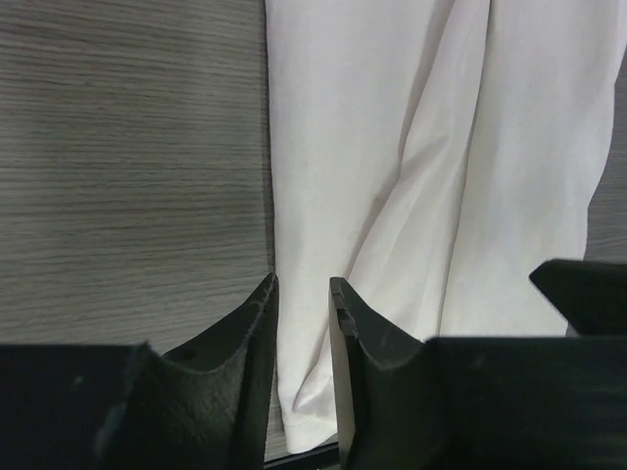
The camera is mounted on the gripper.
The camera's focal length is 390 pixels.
measured depth of the cream cloth at 392,147: 7.8in
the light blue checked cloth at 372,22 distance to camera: not in view
